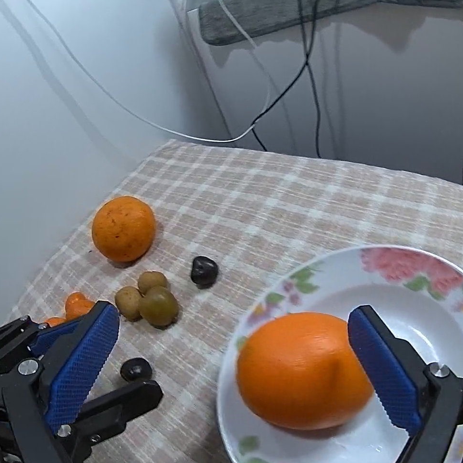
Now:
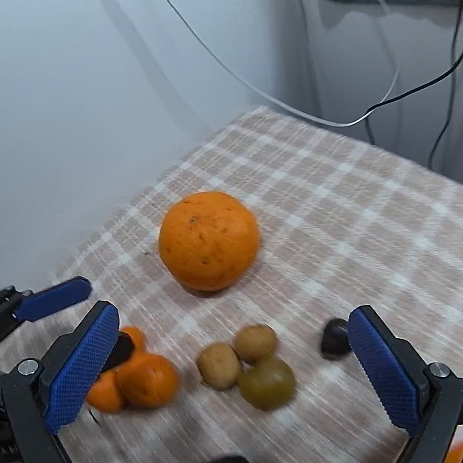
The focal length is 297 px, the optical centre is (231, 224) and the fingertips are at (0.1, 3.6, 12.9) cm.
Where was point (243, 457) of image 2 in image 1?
[144, 359]
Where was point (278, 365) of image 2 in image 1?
[161, 290]
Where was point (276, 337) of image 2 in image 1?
[167, 280]
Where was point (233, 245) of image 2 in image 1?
[133, 224]
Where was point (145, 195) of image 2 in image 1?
[90, 215]
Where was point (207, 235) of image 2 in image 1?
[116, 219]
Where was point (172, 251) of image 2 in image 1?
[98, 234]
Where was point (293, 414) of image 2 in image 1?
[179, 328]
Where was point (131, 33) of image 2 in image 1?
[67, 99]
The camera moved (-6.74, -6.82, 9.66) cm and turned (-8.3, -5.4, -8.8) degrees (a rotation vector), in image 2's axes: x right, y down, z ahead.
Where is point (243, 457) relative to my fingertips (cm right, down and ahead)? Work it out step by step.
Same point in image 1: (144, 359)
Lens distortion: too large to triangulate
Estimated depth ≈ 13.0 cm
Right of the camera ≈ 0.7 cm
Down from the camera ≈ 13.4 cm
Offset = (right, down, depth) - fingertips = (0.7, 13.4, 13.0) - (0.1, 3.6, 12.9) = (0.6, 9.8, 0.1) cm
Between the fingers? no
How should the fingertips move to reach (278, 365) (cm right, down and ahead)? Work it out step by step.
Same point in image 1: (161, 290)
Lens distortion: too large to triangulate
Estimated depth ≈ 15.0 cm
Right of the camera ≈ 2.6 cm
Down from the camera ≈ 7.9 cm
Offset = (right, down, depth) - fingertips = (2.6, 7.9, 15.0) - (0.1, 3.6, 12.9) = (2.5, 4.3, 2.1) cm
Between the fingers? no
